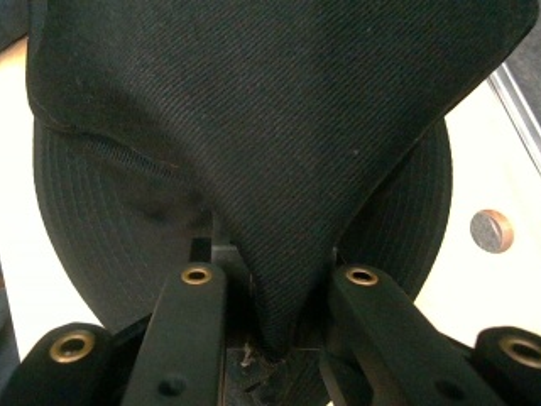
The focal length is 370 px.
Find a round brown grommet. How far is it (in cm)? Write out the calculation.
Location: (492, 230)
Edge pixels: (470, 230), (513, 230)
Span in the image = 513 - 470 = 43 px
True span ≈ 4.8 cm
Depth = focal length · true span / span in the image = 370 · 4.8 / 43 = 41.3 cm
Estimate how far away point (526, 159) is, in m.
0.43
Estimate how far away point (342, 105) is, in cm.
7.8
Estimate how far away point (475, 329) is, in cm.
38.4
